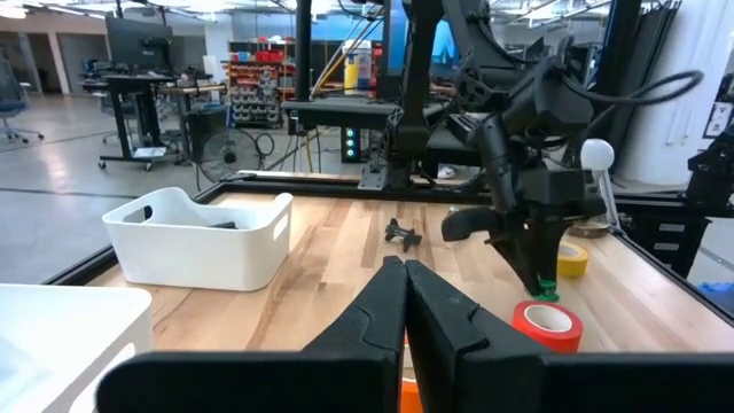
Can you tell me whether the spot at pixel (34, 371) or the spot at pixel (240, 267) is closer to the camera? spot at pixel (34, 371)
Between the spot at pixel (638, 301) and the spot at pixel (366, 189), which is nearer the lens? spot at pixel (638, 301)
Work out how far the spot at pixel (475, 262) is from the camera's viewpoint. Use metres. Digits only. 0.557
